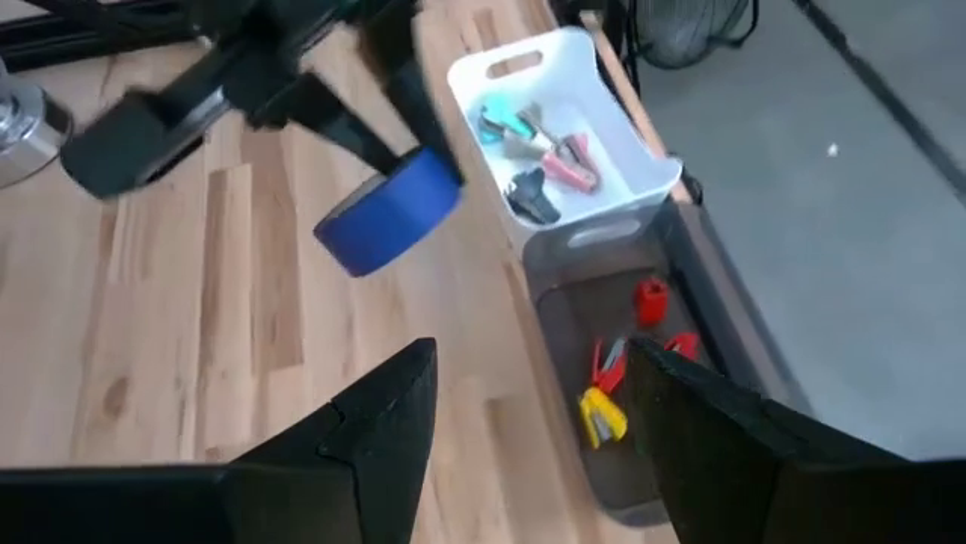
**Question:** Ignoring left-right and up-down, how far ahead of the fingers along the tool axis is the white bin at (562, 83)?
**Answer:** Roughly 0.421m.

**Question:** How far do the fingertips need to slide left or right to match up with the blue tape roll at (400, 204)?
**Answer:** Roughly 0.045m left for the blue tape roll at (400, 204).

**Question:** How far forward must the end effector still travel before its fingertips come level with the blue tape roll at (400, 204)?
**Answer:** About 0.083m, forward only.

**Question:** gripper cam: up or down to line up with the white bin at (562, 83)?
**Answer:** The answer is up.

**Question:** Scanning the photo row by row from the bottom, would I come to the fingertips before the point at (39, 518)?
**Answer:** No.

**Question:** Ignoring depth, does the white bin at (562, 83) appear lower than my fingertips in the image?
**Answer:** No.

